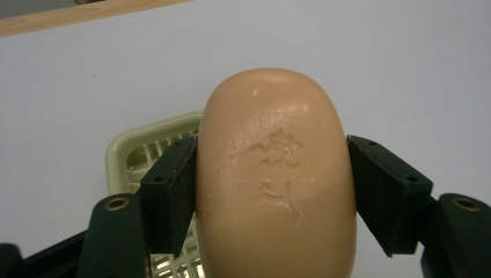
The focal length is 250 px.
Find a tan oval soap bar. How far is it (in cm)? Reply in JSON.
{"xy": [277, 210], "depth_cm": 7.3}
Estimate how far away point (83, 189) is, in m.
0.190
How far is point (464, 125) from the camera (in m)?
0.235
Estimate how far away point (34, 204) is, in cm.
18.3
